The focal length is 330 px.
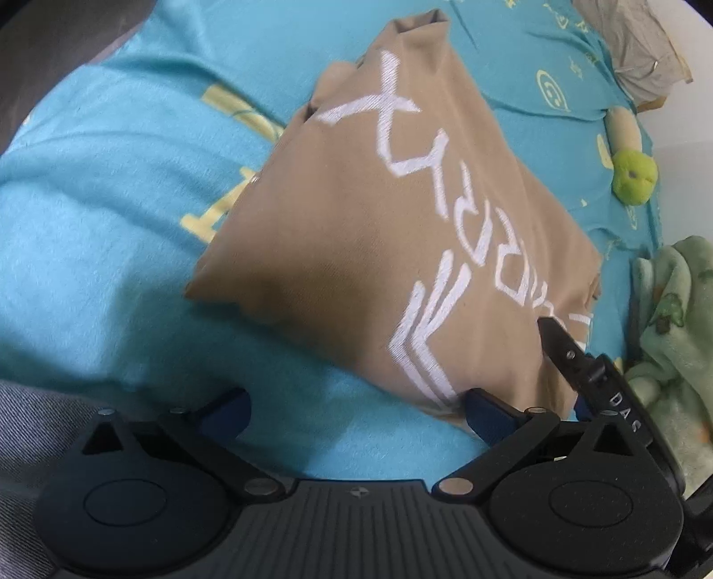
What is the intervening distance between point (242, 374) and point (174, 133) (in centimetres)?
12.5

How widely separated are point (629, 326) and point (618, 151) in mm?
328

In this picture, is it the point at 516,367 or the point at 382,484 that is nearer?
the point at 382,484

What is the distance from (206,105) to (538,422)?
0.664ft

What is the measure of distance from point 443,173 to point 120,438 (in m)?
0.16

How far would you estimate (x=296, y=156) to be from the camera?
0.12 meters

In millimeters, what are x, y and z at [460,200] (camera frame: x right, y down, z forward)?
(47, -50, 145)

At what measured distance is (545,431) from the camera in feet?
0.26

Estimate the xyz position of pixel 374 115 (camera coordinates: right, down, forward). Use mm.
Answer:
(6, -78, 118)

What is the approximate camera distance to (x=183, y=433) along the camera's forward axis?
0.08 meters

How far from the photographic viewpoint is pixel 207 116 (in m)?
0.14

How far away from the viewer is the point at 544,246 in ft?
0.68

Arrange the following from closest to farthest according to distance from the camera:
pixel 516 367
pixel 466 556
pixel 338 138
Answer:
1. pixel 466 556
2. pixel 338 138
3. pixel 516 367

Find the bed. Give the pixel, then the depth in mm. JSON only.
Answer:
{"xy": [111, 223], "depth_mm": 119}

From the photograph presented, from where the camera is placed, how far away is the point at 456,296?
137 millimetres

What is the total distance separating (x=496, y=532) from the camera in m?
0.05

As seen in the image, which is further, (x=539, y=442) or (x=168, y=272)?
(x=168, y=272)

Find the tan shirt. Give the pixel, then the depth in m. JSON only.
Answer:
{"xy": [392, 230], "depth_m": 0.123}

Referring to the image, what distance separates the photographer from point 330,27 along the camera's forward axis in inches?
6.90
